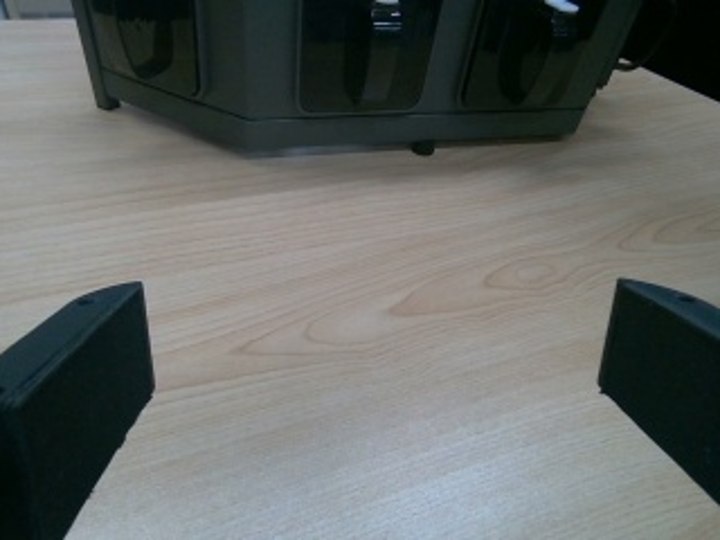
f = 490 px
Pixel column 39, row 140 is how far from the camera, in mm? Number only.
285

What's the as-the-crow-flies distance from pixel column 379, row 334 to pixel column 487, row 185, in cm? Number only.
15.5

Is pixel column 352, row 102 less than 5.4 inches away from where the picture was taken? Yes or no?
No.

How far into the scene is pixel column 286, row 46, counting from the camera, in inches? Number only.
9.9

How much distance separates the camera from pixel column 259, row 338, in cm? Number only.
19.5

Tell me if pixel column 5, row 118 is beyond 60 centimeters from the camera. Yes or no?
No.

